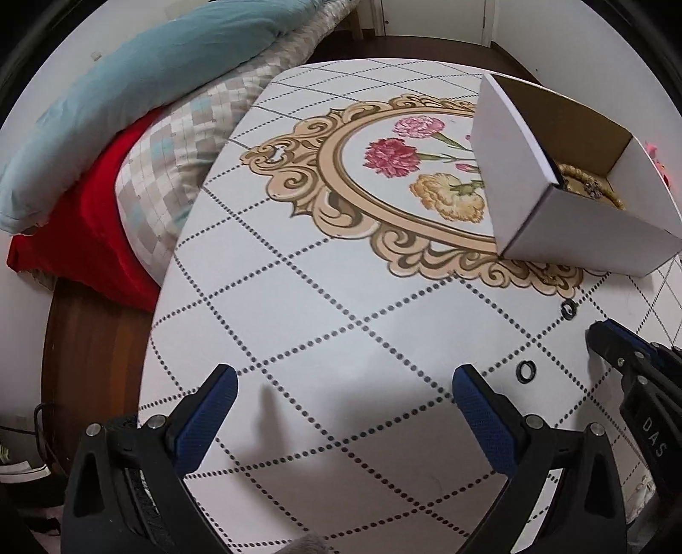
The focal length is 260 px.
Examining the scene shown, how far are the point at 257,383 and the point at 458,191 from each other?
0.589 ft

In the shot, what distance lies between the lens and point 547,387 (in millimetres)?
111

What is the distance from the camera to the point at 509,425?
6.2cm

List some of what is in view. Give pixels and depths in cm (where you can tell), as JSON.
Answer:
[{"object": "red cloth", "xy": [90, 239]}, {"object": "pale blue quilt", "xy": [141, 81]}, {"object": "grey checked blanket", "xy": [171, 171], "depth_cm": 22.0}]

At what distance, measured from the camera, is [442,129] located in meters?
0.19

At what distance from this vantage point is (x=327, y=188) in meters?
0.18

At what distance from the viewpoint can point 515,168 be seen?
0.11 meters

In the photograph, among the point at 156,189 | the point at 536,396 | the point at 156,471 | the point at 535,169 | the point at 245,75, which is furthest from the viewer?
the point at 245,75

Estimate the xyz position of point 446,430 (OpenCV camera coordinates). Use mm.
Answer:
(53, 73, 115)

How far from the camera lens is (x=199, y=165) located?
247 millimetres

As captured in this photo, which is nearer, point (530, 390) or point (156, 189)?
point (530, 390)

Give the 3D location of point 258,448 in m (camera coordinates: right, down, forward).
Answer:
(-0.049, 0.091, 0.123)

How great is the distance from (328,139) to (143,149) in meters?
0.22

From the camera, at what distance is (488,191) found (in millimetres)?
152

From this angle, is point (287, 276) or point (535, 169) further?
point (287, 276)

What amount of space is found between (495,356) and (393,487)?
3.57 inches

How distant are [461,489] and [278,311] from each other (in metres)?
0.15

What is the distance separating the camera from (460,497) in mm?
98
